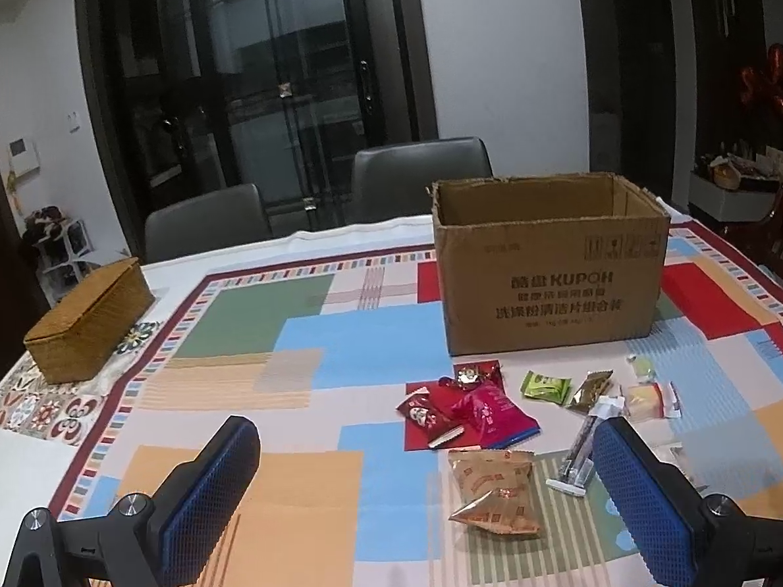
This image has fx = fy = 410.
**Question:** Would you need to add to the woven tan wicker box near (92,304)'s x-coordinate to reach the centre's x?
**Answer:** Yes.

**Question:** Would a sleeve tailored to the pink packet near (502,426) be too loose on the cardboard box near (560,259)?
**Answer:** No.

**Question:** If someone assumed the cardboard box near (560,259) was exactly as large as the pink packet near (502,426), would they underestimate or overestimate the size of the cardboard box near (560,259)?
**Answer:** Underestimate.

